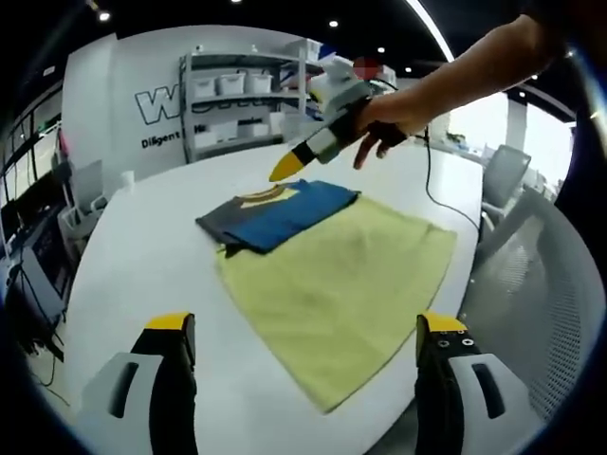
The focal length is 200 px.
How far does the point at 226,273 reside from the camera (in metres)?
0.24

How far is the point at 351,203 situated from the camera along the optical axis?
1.407 ft

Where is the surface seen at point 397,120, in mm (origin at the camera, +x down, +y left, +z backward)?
(-140, -120, -222)

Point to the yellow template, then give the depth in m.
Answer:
[342,283], 0.235 m

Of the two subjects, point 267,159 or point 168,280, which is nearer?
point 168,280

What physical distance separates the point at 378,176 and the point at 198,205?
21.32 inches

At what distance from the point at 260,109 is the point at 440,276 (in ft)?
10.32

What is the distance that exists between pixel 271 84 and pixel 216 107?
96.6 centimetres

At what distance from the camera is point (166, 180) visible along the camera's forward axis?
0.67 meters

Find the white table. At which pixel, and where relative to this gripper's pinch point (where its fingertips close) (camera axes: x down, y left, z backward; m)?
(142, 274), offset (0.025, 0.255, -0.106)

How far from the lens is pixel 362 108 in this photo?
0.23 m

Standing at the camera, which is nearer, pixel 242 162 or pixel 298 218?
pixel 298 218

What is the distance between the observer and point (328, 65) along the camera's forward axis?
20.0 cm

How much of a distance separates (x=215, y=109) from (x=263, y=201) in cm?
255.7

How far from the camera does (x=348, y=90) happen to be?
213 mm

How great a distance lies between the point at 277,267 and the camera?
0.848 feet

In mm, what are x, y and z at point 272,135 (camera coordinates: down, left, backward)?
(-1155, 438, -2339)

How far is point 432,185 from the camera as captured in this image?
578 mm

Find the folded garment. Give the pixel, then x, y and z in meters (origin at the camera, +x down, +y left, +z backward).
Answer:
(274, 214), at (-0.022, 0.062, -0.377)

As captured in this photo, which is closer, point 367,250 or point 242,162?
point 367,250
